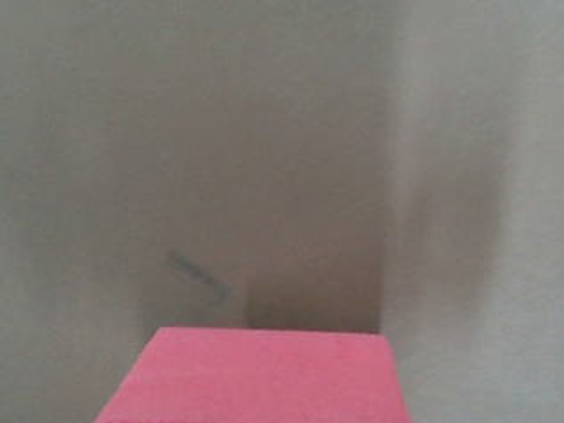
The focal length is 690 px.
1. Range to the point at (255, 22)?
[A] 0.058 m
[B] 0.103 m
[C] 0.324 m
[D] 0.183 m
D
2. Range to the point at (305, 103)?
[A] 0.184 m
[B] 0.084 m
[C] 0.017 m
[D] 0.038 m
A
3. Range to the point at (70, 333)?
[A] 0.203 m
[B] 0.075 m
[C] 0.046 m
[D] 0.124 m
A
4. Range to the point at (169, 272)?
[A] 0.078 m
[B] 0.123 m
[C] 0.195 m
C
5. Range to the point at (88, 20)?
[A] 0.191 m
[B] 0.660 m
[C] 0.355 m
A
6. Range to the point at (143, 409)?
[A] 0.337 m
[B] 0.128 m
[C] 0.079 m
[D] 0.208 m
B
